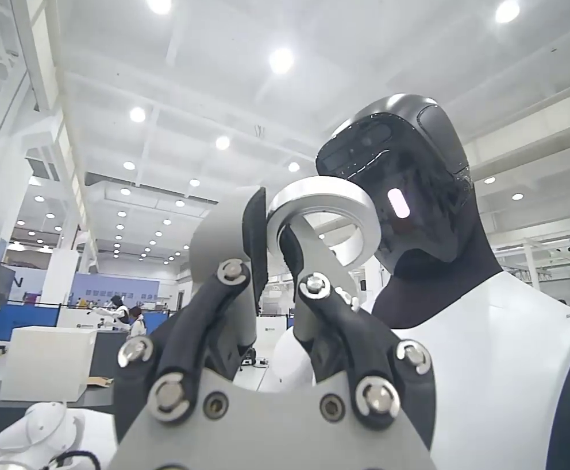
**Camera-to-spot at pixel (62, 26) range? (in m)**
3.71

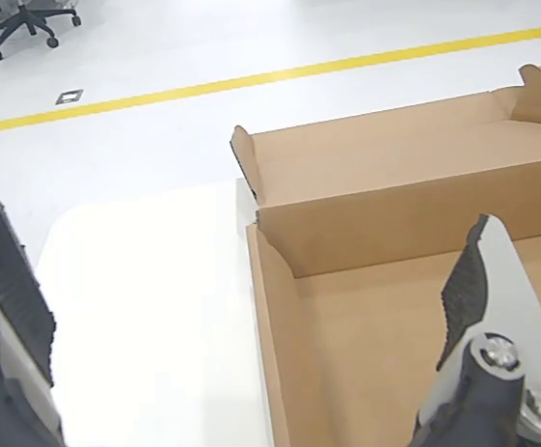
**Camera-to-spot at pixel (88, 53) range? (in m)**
2.50

